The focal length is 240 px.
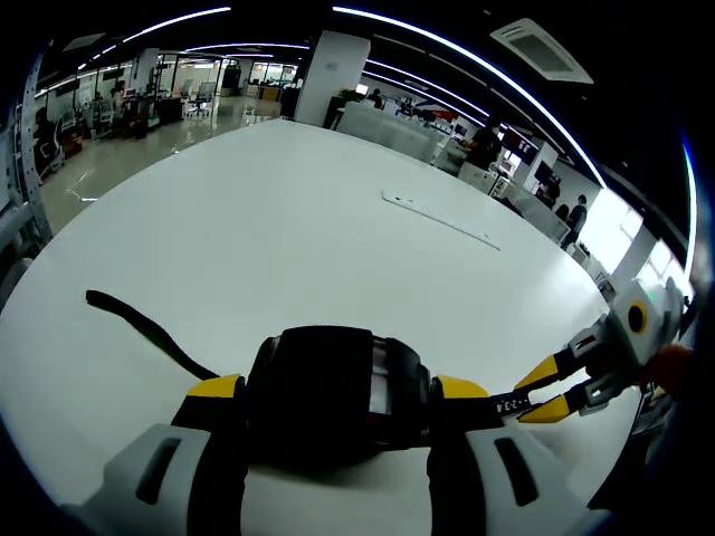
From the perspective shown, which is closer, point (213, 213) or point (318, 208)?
point (213, 213)

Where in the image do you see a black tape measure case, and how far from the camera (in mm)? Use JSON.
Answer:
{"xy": [335, 386], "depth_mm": 72}

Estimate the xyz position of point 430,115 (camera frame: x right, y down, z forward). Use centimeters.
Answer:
(213.6, -403.0, 487.3)

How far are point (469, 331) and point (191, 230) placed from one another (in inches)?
13.11

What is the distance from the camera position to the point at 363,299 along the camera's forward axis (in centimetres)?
22.5

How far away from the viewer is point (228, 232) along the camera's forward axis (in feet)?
0.77

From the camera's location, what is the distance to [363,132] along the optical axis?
897 millimetres

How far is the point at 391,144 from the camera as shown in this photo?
2.971ft

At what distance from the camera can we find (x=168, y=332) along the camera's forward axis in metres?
0.14

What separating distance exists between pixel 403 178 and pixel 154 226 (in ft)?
1.88

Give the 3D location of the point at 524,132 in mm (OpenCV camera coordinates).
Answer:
(4708, -3704, 4124)

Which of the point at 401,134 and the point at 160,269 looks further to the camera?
the point at 401,134

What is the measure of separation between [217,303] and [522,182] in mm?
4304

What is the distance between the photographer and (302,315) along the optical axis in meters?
0.19

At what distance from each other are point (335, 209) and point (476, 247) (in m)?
0.28

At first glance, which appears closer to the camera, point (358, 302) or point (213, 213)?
point (358, 302)

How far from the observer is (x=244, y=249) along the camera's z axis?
0.735 ft

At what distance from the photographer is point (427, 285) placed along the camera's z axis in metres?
0.27
